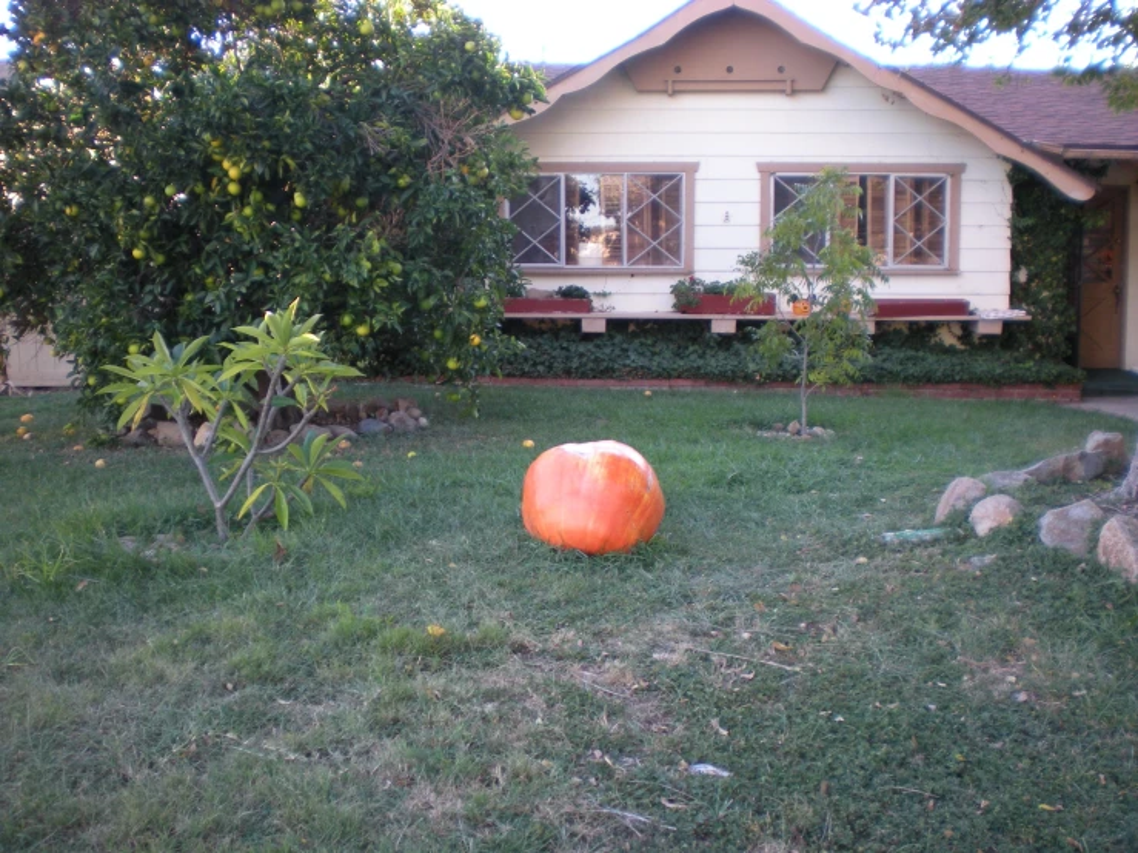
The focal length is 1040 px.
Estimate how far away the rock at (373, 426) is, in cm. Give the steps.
Edge pixels: (356, 427), (390, 427)
Real span ≈ 28.5 cm
Apparent span = 390 - 356 = 34 px
Distance = focal length * real span / apparent span = 1040 * 28.5 / 34 = 871.8 cm
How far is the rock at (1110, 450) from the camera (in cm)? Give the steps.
Edge pixels: (1083, 449), (1126, 449)
Real span ≈ 25.2 cm
Apparent span = 1126 - 1083 = 43 px
Distance = focal length * real span / apparent span = 1040 * 25.2 / 43 = 609.5 cm
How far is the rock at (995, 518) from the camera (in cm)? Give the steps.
Edge pixels: (970, 526), (1020, 503)
Real span ≈ 26.8 cm
Apparent span = sqrt((1020 - 970)^2 + (526 - 503)^2) = 55 px
Distance = focal length * real span / apparent span = 1040 * 26.8 / 55 = 506.8 cm
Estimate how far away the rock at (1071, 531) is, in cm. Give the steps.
Edge pixels: (1038, 521), (1102, 520)
Real span ≈ 29.2 cm
Apparent span = sqrt((1102 - 1038)^2 + (521 - 520)^2) = 64 px
Distance = focal length * real span / apparent span = 1040 * 29.2 / 64 = 474.5 cm
